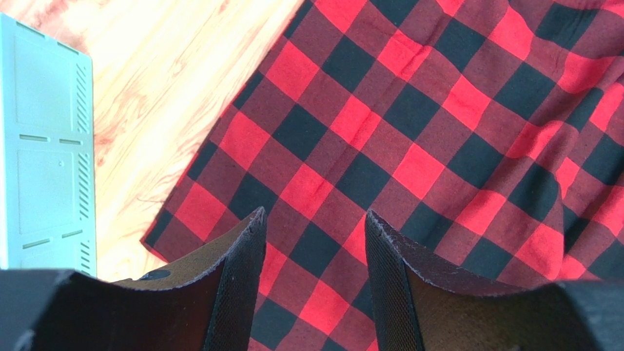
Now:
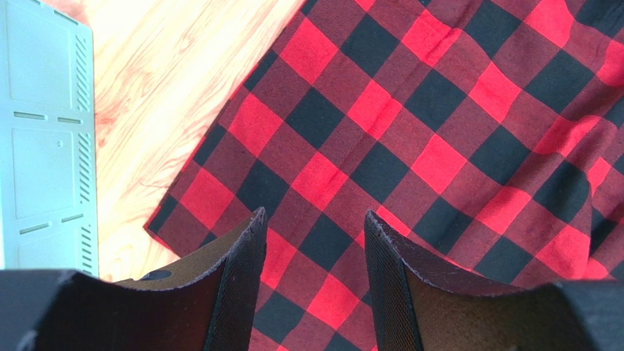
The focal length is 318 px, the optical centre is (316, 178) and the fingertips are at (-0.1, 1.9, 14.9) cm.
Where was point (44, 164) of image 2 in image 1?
[46, 182]
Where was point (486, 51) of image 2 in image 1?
[456, 66]
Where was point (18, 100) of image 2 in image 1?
[23, 124]
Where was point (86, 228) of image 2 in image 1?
[85, 244]
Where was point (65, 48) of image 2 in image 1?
[66, 76]
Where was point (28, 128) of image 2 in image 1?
[32, 149]
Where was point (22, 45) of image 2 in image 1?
[28, 74]
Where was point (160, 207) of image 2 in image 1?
[156, 221]
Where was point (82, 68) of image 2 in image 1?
[82, 94]
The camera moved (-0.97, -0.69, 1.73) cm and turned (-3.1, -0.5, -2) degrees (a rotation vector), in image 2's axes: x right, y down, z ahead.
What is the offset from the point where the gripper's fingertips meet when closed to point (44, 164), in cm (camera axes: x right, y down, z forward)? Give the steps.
In image 1: (46, 182)
Lens distortion: small
With the camera's turn undone = (46, 182) rotated by (3.1, 0.5, 2) degrees = (51, 155)
Disparity in y = 155 - 164 = -9 px, too small to triangulate
Depth by eye ≈ 23.2 cm
Right of the camera ≈ -20.2 cm
Down from the camera ≈ -1.1 cm
From the fingertips = (right, down, depth) - fingertips = (-20.2, -1.1, 23.2) - (-0.1, 1.9, 14.9) = (-20.1, -3.0, 8.3) cm
Is that point where the fingertips would close? no
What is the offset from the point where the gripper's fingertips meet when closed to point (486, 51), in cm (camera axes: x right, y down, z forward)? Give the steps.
In image 1: (456, 66)
Lens distortion: small
With the camera's turn undone = (456, 66) rotated by (3.1, 0.5, 2) degrees = (466, 51)
Disparity in x = 466 - 486 = -20 px
Pixels from centre = 466 - 316 = 150 px
Depth = (focal length · move right - pixels from centre · move ahead) / disparity = (318 · (-0.97) - 150 · 1.73) / (-20) = (-308.46 - 259.5) / (-20) = -567.96 / (-20) = 28.4 cm
Right of the camera ≈ 15.4 cm
Down from the camera ≈ -11.5 cm
From the fingertips = (right, down, depth) - fingertips = (15.4, -11.5, 28.4) - (-0.1, 1.9, 14.9) = (15.5, -13.4, 13.5) cm
Is that point where the fingertips would close? no
